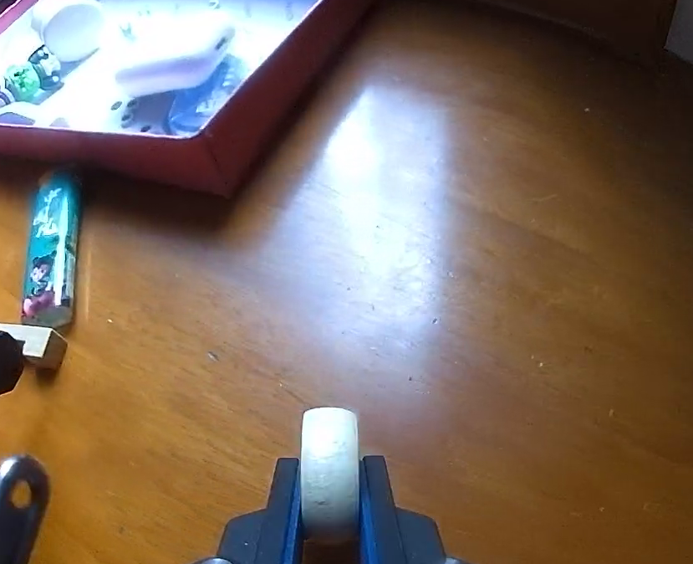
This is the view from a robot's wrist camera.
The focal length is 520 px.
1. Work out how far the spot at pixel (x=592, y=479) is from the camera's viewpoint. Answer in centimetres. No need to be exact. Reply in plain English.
Estimated at 12 centimeters.
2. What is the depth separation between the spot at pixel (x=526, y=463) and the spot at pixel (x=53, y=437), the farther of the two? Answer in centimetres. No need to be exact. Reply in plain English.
Roughly 2 centimeters farther from the camera.
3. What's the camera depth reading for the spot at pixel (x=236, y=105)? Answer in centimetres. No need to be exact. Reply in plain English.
Around 17 centimeters.
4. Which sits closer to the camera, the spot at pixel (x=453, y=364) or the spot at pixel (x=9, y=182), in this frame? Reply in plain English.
That's the spot at pixel (x=453, y=364).
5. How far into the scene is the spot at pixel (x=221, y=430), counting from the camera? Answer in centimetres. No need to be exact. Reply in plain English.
Roughly 14 centimeters from the viewpoint.
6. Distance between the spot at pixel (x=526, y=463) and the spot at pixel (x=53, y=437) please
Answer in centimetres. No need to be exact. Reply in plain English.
It's about 15 centimeters.
